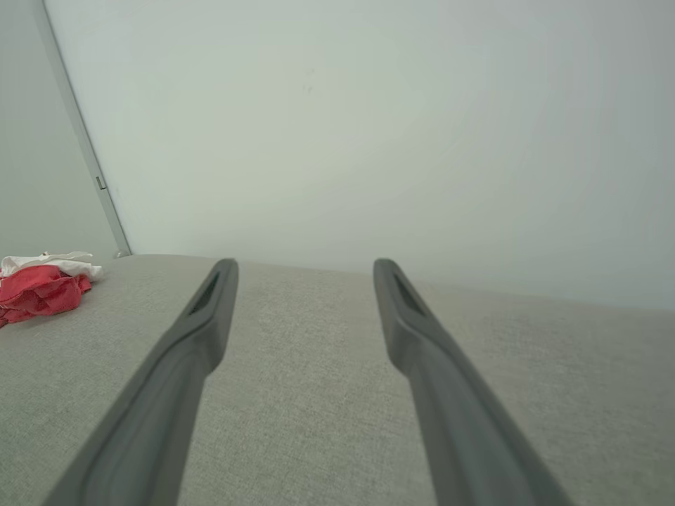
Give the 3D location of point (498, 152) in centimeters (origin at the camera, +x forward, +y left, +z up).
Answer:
(52.7, -23.5, 14.9)

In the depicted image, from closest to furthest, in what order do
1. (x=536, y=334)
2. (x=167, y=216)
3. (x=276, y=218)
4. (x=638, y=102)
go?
(x=536, y=334) → (x=638, y=102) → (x=276, y=218) → (x=167, y=216)

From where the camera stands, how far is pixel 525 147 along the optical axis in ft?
1.679

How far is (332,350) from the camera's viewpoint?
32.4 centimetres

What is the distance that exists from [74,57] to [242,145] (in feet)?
1.734

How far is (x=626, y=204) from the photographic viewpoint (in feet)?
1.629

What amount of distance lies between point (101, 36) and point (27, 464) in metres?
0.862

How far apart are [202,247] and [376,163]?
19.90 inches

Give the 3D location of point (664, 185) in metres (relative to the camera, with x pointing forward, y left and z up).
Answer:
(0.473, -0.427, 0.088)

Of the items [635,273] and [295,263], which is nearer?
[635,273]

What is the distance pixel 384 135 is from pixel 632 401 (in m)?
0.456

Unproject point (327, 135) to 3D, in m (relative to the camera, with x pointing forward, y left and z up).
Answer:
(0.611, 0.019, 0.211)

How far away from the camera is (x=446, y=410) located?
0.067m

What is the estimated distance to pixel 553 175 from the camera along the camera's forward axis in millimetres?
514

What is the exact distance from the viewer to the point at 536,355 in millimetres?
310

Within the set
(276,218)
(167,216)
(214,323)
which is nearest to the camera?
(214,323)

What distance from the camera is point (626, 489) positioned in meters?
0.204

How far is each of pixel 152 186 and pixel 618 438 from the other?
0.938 metres

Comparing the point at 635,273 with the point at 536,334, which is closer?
the point at 536,334

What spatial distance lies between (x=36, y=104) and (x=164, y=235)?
1.396 ft

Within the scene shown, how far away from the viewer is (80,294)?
0.456 meters

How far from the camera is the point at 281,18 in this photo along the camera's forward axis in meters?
0.559

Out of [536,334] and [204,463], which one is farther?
[536,334]
